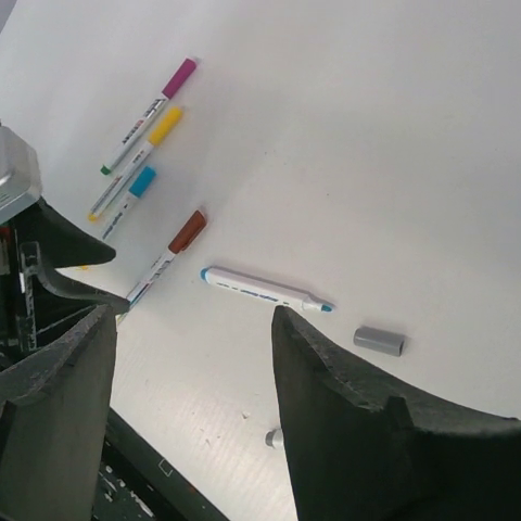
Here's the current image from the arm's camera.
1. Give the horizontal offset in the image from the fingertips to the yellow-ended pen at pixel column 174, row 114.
2.2cm to the left.
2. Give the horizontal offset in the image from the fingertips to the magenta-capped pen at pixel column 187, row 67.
0.9cm to the left.
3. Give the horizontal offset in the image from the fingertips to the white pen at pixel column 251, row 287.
4.3cm to the right.
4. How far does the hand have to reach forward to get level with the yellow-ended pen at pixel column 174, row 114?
Approximately 31.0cm.
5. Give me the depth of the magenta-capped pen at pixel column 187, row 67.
Approximately 45.2cm.
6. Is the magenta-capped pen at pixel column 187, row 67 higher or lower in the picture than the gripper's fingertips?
Higher.
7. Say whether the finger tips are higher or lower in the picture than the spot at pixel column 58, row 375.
Higher.
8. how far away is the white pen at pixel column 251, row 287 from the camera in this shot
Approximately 37.1cm.
